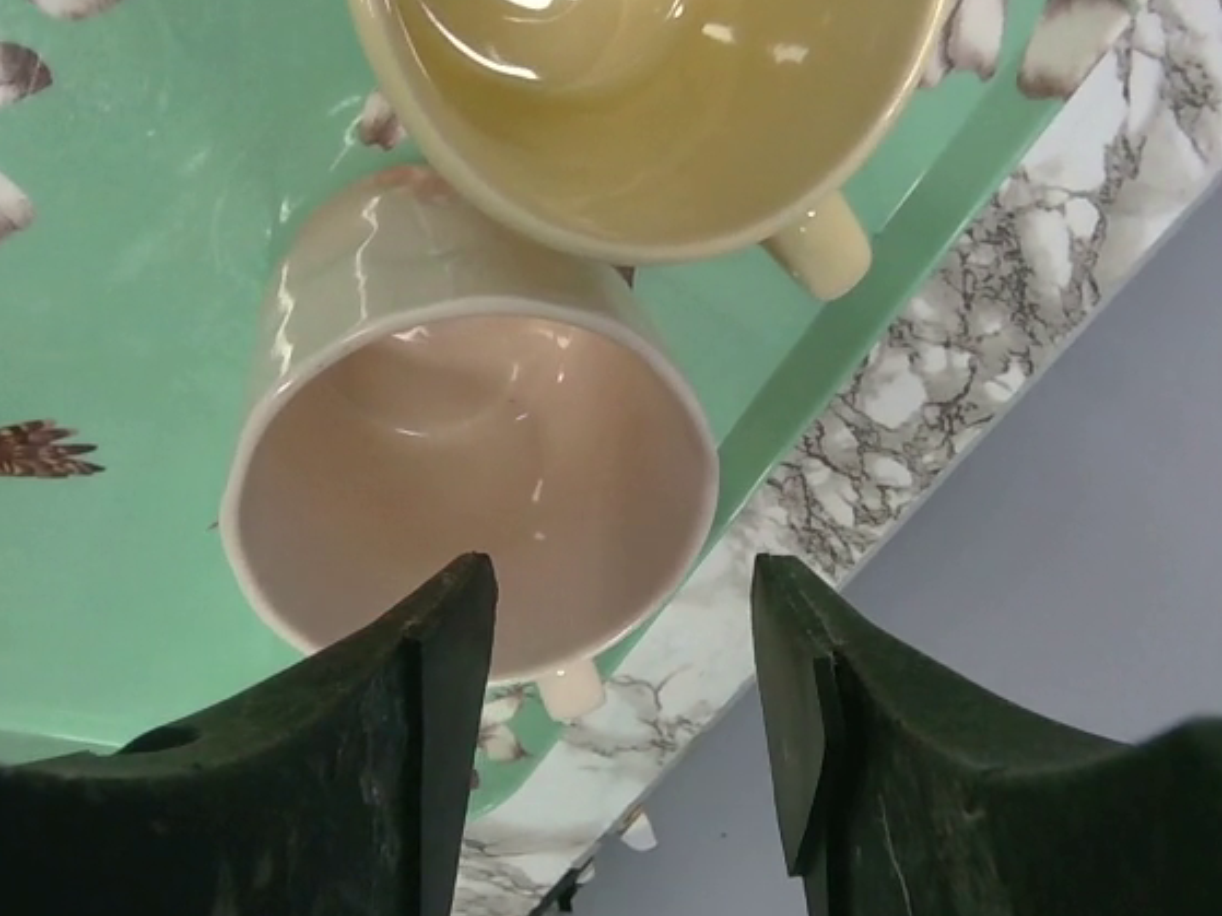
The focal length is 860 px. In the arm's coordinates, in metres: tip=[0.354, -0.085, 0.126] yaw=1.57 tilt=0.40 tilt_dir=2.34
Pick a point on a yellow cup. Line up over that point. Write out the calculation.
Yellow cup: at (659, 62)
Where the gripper would land: (518, 319)
Error right in the picture ~ 0.034 m
Error up in the picture ~ 0.064 m
Picture right, in the arm's axes = (cos(yaw), sin(yaw)) = (cos(1.57), sin(1.57)) = (0.001, 1.000)
Picture up, in the arm's axes = (-sin(yaw), cos(yaw)) = (-1.000, 0.001)
Move = error right * picture right + error up * picture up = 0.034 * (0.001, 1.000) + 0.064 * (-1.000, 0.001) = (-0.064, 0.034) m
Target = tip + move = (0.354, -0.085) + (-0.064, 0.034) = (0.290, -0.051) m
Distance to move = sqrt((-0.064)**2 + 0.034**2) = 0.072 m
Already lined up (within 0.02 m)? 0.072 >= 0.02, so no
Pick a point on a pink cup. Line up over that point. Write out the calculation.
Pink cup: at (473, 477)
Where the gripper would land: (518, 319)
Error right in the picture ~ -0.018 m
Error up in the picture ~ -0.034 m
Picture right, in the arm's axes = (cos(yaw), sin(yaw)) = (cos(1.57), sin(1.57)) = (0.001, 1.000)
Picture up, in the arm's axes = (-sin(yaw), cos(yaw)) = (-1.000, 0.001)
Move = error right * picture right + error up * picture up = -0.018 * (0.001, 1.000) + (-0.034) * (-1.000, 0.001) = (0.034, -0.018) m
Target = tip + move = (0.354, -0.085) + (0.034, -0.018) = (0.388, -0.103) m
Distance to move = sqrt(0.034**2 + (-0.018)**2) = 0.038 m
Already lined up (within 0.02 m)? 0.038 >= 0.02, so no
